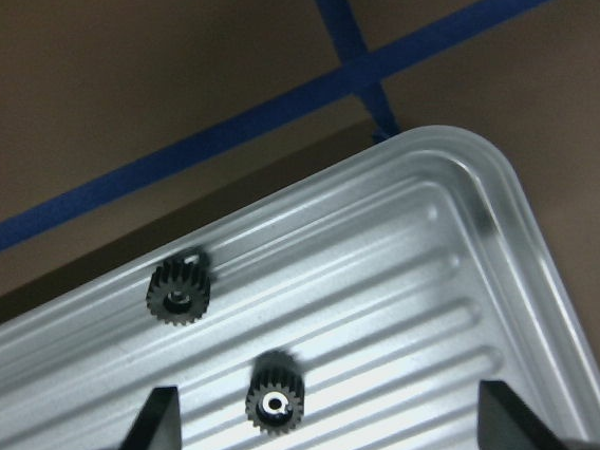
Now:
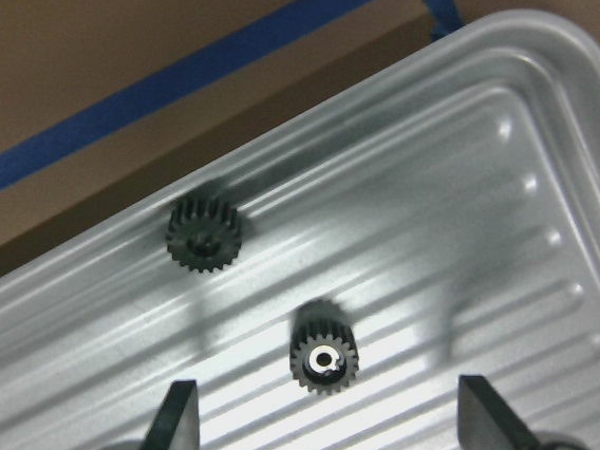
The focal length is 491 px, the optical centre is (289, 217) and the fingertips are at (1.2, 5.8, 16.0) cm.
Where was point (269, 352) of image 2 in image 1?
[231, 394]
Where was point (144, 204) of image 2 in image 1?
[131, 265]
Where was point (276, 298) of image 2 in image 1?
[238, 348]
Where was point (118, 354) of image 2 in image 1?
[104, 387]
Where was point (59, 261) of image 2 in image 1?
[59, 308]
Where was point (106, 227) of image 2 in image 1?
[98, 283]
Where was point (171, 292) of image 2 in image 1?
[150, 337]
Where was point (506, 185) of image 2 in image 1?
[434, 262]
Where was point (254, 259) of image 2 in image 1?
[220, 313]
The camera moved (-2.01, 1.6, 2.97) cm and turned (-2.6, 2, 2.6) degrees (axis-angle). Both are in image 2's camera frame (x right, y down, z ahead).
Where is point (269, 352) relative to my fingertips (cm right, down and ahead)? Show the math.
In image 1: (231, 394)
Lens distortion: small
Without the rotation = (231, 394) rotated by (2.6, -2, -2.6) degrees = (222, 373)
Disparity in x = 222 − 269 = -47 px
Pixels from centre = 222 − 289 = -67 px
Depth = (focal length × move right − pixels from centre × move ahead) / disparity = (491 × (-2.01) − (-67) × 2.97) / (-47) = (-986.91 − (-198.99)) / (-47) = -787.92 / (-47) = 16.8 cm
Right of the camera = (x − centre x) × depth / focal length = (269 − 289) × 16.8 / 491 = -0.7 cm
Down from the camera = (y − centre y) × depth / focal length = (352 − 217) × 16.8 / 491 = 4.6 cm
From the fingertips = (right, down, depth) − fingertips = (-0.7, 4.6, 16.8) − (1.2, 5.8, 16.0) = (-1.9, -1.2, 0.8) cm
Would closing now pinch that exact spot? maybe
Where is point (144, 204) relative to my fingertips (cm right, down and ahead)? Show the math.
In image 1: (131, 265)
Lens distortion: small
Without the rotation = (131, 265) rotated by (2.6, -2, -2.6) degrees = (114, 251)
Disparity in y = 251 − 204 = 47 px
Pixels from centre = 251 − 217 = 34 px
Depth = (focal length × move down − pixels from centre × move ahead) / disparity = (491 × 1.6 − 34 × 2.97) / 47 = (785.6 − 100.98) / 47 = 684.62 / 47 = 14.6 cm
Right of the camera = (x − centre x) × depth / focal length = (144 − 289) × 14.6 / 491 = -4.3 cm
Down from the camera = (y − centre y) × depth / focal length = (204 − 217) × 14.6 / 491 = -0.4 cm
From the fingertips = (right, down, depth) − fingertips = (-4.3, -0.4, 14.6) − (1.2, 5.8, 16.0) = (-5.5, -6.2, -1.4) cm
Would closing now pinch that exact spot? no
